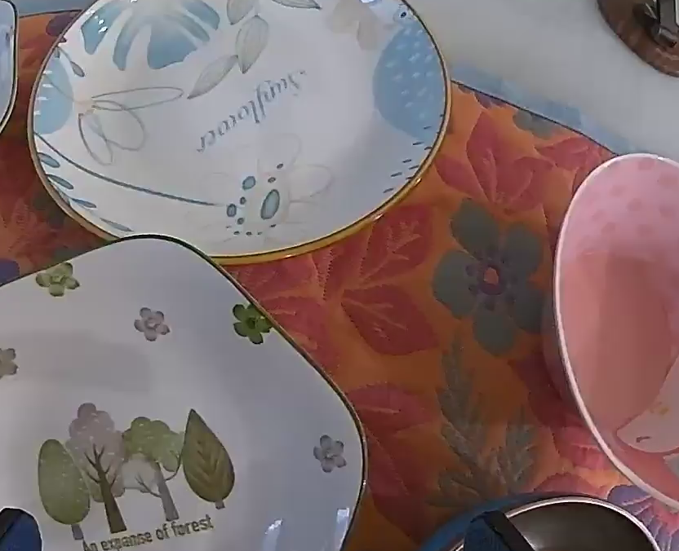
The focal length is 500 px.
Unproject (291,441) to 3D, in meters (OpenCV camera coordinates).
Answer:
(-0.018, 0.065, 0.188)

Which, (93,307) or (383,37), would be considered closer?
(93,307)

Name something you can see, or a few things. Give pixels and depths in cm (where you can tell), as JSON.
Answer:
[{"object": "small stand", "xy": [665, 9]}, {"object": "pink bowl", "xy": [674, 332]}, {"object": "round blue-leaf plate", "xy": [241, 103], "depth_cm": 23.2}]

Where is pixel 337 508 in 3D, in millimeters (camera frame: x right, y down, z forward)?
(1, 90, 179)

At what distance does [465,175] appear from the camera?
232 mm

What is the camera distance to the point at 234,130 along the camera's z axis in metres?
0.23

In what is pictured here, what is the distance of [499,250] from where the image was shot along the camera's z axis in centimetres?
22.2

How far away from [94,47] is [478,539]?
286 millimetres

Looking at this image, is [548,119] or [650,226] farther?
[548,119]

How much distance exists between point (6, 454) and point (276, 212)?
163mm

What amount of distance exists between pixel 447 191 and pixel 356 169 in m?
0.04

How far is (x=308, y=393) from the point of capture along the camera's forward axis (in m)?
0.19

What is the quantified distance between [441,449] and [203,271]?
0.12 m

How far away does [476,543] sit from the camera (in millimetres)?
96

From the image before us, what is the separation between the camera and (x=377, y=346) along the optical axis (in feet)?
0.67

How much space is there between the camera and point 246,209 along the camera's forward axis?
215 mm

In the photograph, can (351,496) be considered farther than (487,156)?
No

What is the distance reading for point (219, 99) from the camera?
0.762ft
